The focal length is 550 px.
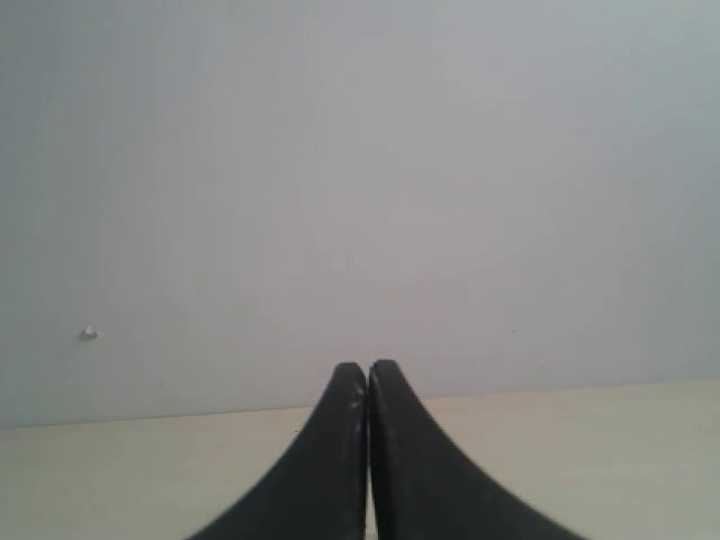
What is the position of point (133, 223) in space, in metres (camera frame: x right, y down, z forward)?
(-0.275, -0.031, 0.683)

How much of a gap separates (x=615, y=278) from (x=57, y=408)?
0.733m

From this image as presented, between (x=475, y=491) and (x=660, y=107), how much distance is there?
630mm

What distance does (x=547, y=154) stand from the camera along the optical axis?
2.015 feet

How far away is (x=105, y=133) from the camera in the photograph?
657mm

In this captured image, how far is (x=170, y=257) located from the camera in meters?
0.688

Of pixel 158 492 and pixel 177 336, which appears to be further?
pixel 177 336

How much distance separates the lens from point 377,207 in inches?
25.44

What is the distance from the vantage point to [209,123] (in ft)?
2.104

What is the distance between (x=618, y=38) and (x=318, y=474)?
0.625 m

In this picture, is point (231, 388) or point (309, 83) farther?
point (231, 388)

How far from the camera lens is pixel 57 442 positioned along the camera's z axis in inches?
27.96

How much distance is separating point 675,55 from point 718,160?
0.122m

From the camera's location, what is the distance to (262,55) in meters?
0.616

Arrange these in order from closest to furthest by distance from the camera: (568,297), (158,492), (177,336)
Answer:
(158,492)
(568,297)
(177,336)

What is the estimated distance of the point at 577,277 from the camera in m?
0.644

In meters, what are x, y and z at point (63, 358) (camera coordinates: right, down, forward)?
(-0.388, 0.145, 0.738)

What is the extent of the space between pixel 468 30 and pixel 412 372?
0.402m

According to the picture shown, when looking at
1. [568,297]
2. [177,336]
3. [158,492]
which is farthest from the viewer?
[177,336]

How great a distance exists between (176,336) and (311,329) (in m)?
0.177

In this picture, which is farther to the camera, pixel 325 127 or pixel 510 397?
pixel 510 397

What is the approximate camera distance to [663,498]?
481 mm

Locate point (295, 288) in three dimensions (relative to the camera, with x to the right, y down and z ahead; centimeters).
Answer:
(-7.7, 5.0, 68.1)
